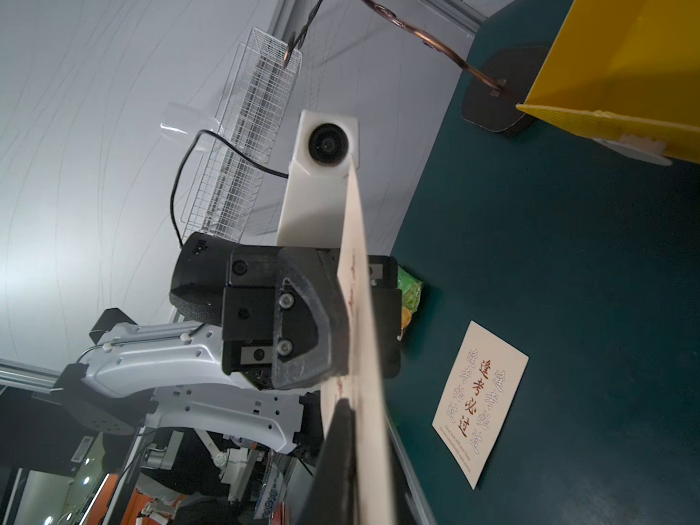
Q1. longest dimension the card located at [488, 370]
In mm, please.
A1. approx. 137 mm

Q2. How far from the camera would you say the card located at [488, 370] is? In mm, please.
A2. approx. 366 mm

